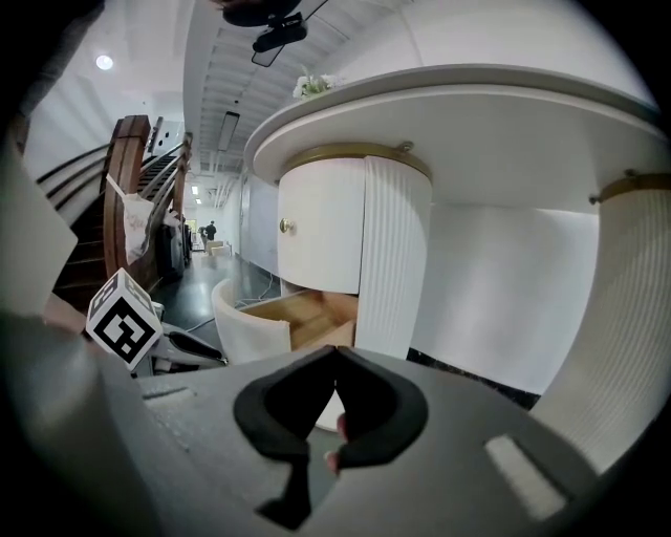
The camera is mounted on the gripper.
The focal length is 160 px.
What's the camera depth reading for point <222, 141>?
1944 millimetres.
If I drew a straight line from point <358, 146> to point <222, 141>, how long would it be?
3356 millimetres.
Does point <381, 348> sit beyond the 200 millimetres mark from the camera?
Yep.
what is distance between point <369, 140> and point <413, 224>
163 millimetres.
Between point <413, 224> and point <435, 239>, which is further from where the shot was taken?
Point <435, 239>.
